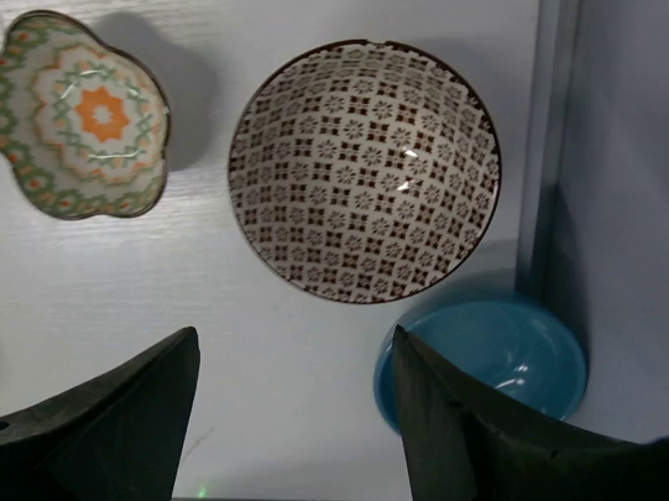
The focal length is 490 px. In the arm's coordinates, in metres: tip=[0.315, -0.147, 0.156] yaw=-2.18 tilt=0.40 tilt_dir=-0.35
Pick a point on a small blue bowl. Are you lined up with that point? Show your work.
Small blue bowl: at (507, 343)
Where the gripper would land: (328, 203)
Gap right in the image ~ 0.110 m
Gap up in the image ~ -0.086 m
Image right, in the arm's axes = (cos(yaw), sin(yaw)) = (cos(-2.18), sin(-2.18)) = (-0.572, -0.820)
Image up, in the arm's axes = (-sin(yaw), cos(yaw)) = (0.820, -0.572)
Move = gap right * image right + gap up * image up = 0.110 * (-0.572, -0.820) + (-0.086) * (0.820, -0.572) = (-0.133, -0.041) m
New position = tip + move = (0.315, -0.147) + (-0.133, -0.041) = (0.182, -0.188) m
Length of the move = sqrt((-0.133)**2 + (-0.041)**2) = 0.139 m
Lined up (within 0.02 m)? 0.139 >= 0.02, so no
